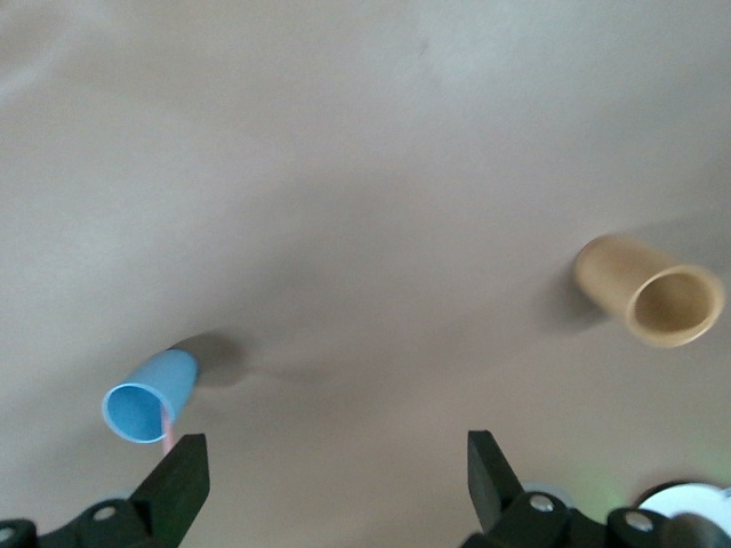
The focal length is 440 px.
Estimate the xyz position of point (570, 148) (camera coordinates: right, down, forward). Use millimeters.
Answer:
(221, -139, 480)

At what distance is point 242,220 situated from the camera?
0.518 m

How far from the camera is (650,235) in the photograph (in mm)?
510

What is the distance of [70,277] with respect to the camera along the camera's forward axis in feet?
1.801

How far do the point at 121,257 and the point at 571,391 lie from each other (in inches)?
23.59

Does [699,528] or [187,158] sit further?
[699,528]

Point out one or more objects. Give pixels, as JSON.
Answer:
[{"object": "tan wooden cylinder holder", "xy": [652, 292]}, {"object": "blue cup", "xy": [147, 397]}, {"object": "chopstick", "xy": [169, 429]}]

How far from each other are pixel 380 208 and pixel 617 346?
0.349 meters

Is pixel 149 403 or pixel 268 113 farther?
pixel 149 403

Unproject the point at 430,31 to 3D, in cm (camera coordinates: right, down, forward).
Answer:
(6.3, -24.8, 44.6)

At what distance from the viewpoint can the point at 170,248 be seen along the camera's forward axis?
53.3 cm

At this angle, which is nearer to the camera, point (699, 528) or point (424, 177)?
point (424, 177)

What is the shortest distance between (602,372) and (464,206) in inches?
11.46

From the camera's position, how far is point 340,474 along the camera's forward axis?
2.099 feet

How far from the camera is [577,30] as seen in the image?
441 millimetres

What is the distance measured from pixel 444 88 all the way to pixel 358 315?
27.9 cm

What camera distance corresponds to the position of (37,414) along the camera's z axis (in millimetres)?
618

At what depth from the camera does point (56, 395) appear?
0.607 metres
